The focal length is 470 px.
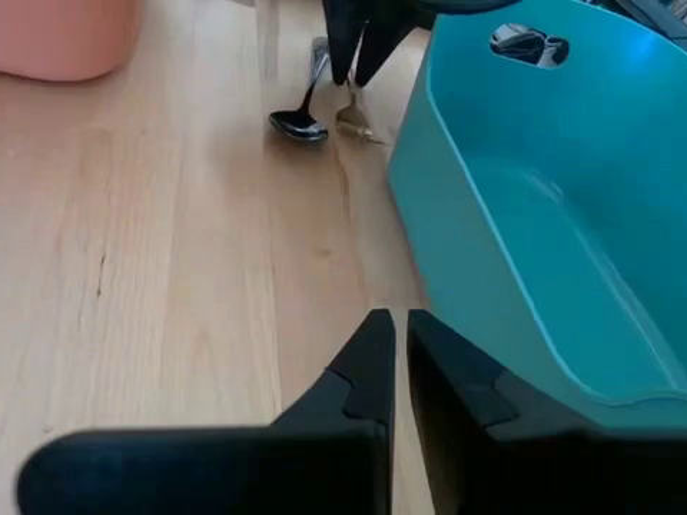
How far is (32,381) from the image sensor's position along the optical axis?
163mm

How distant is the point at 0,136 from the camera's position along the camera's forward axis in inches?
8.76

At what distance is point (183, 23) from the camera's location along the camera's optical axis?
339mm

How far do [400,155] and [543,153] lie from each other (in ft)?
0.438

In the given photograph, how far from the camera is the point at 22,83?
249 millimetres

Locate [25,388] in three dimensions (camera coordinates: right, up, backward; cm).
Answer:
(-11.0, -4.5, -16.1)

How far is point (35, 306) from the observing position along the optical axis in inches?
7.05

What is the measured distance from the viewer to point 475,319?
19.4 cm

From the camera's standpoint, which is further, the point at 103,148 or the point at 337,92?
the point at 337,92

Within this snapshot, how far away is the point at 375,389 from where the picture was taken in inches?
2.68

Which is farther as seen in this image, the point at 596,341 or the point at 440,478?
the point at 596,341

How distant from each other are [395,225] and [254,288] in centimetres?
10.1

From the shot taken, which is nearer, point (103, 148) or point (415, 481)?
point (415, 481)

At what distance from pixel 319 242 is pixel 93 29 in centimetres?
15.3

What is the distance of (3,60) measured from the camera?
234 mm

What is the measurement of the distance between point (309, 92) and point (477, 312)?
0.696ft

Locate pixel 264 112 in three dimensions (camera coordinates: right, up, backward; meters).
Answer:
(-0.052, 0.095, -0.305)

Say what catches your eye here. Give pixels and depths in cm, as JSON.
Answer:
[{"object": "spoon", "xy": [298, 128], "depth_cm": 29.1}, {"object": "fork", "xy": [358, 128], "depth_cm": 32.8}]
